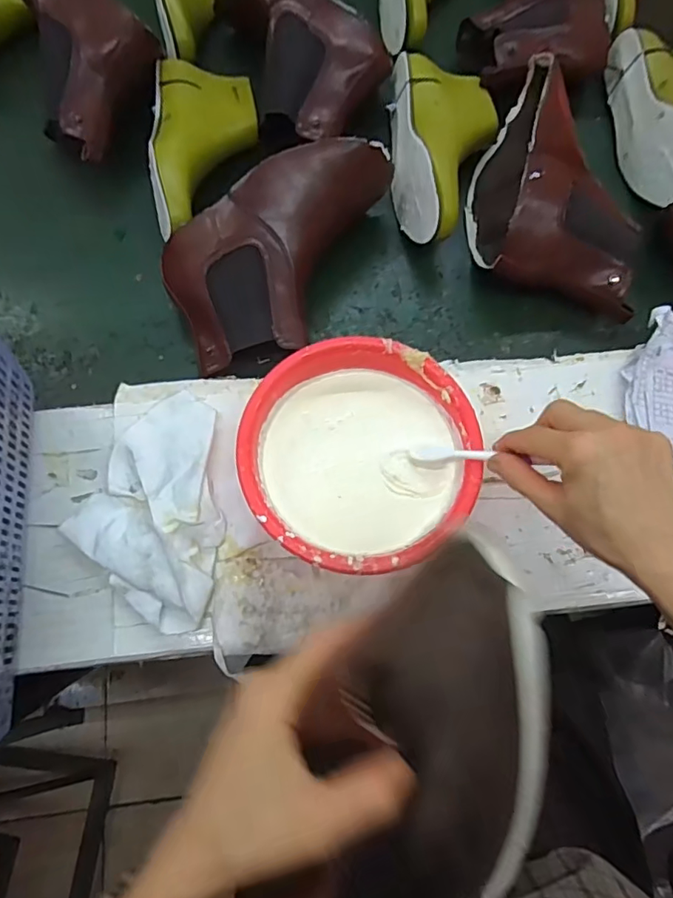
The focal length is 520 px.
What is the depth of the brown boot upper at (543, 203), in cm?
55.3
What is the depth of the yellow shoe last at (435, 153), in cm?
57.8
